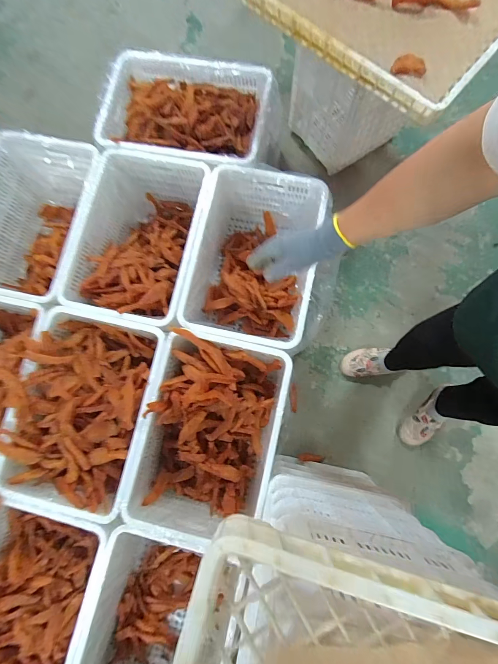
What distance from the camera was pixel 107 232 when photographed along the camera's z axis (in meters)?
1.087

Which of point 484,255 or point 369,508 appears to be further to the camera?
point 484,255

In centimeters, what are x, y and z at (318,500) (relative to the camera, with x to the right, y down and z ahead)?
(15.6, 37.9, 71.8)

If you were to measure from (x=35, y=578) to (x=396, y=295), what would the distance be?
143.4 cm

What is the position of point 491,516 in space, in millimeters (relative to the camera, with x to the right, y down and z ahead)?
(789, 600, 1038)

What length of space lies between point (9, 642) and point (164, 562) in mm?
409

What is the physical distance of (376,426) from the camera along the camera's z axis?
1.108m

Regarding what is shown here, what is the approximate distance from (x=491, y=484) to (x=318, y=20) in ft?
4.691

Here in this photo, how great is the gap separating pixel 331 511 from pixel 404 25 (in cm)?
111.9

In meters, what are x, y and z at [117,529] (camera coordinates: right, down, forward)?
(-0.336, 0.504, 0.815)

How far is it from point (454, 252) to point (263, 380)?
859 millimetres

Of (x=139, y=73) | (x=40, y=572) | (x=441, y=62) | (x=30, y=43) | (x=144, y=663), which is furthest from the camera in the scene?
(x=30, y=43)

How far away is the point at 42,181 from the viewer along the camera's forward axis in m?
1.166

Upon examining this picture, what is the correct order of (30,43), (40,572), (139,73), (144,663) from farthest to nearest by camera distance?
(30,43)
(139,73)
(144,663)
(40,572)

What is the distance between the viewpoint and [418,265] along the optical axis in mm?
1197

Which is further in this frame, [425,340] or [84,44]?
[84,44]

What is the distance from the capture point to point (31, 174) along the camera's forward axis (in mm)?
1132

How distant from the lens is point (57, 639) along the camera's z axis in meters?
0.843

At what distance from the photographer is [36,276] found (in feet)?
3.441

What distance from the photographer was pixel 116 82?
3.542 feet

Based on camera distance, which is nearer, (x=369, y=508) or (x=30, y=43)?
(x=369, y=508)

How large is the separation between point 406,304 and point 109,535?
1.187 meters

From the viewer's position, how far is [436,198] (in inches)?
14.80
